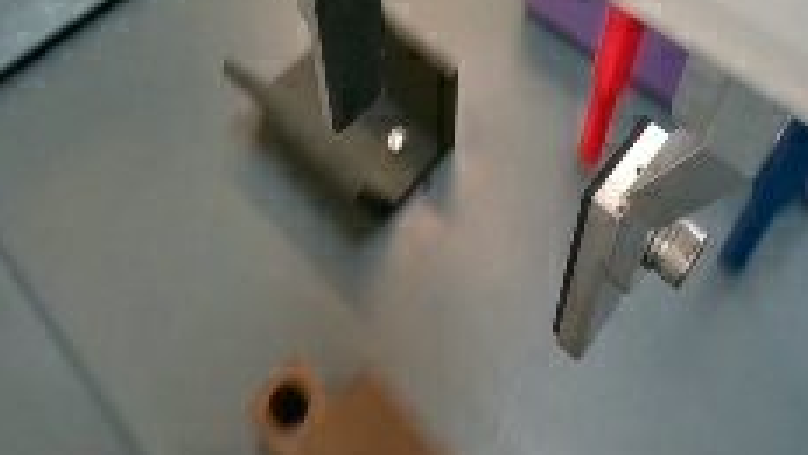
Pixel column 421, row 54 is 5 cm above the tabletop.
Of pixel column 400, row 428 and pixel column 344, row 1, pixel column 400, row 428 is lower.
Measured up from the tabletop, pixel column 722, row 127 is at 20 cm.
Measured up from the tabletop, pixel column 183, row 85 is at 0 cm.
